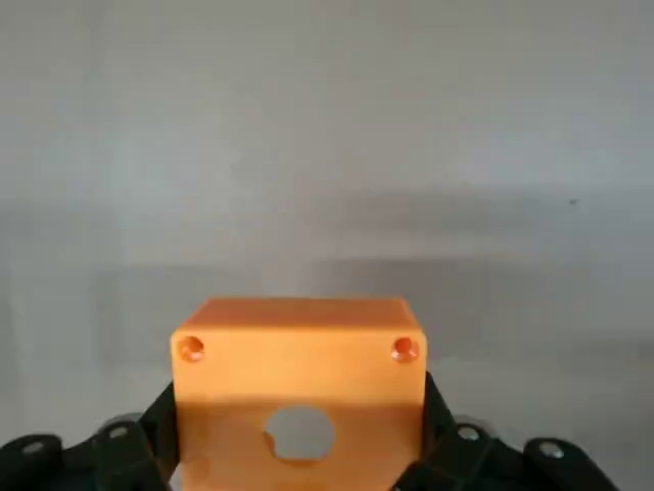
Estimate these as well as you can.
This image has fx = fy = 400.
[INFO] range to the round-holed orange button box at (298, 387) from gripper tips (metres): 0.040
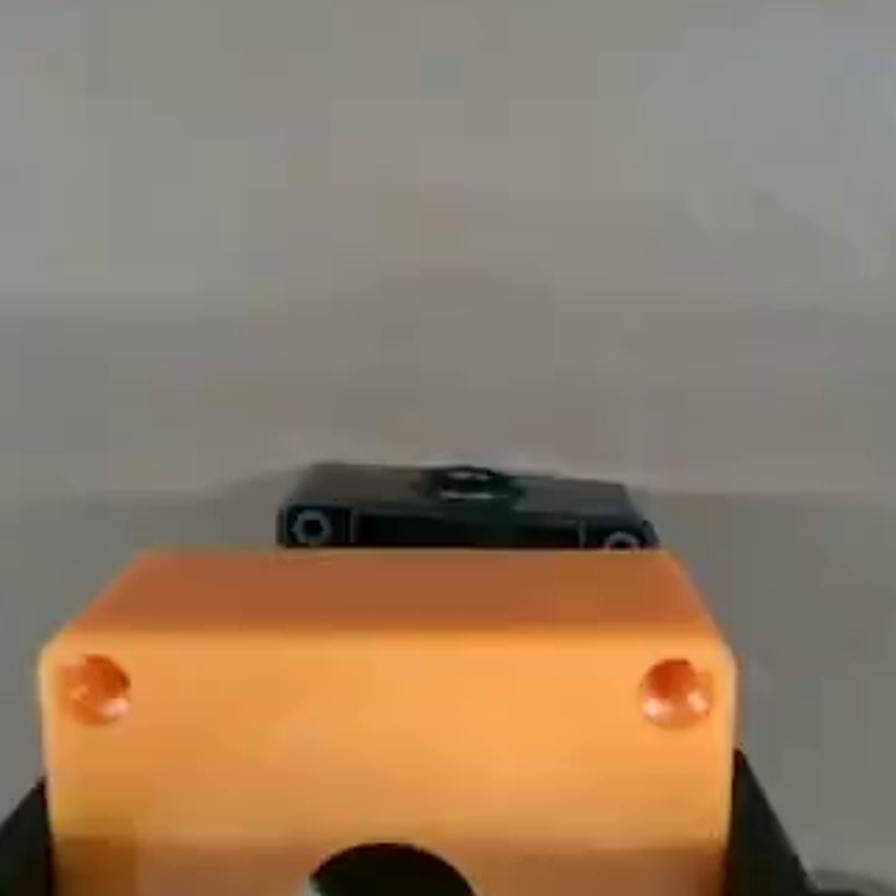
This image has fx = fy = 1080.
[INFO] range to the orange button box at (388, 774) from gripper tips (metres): 0.041
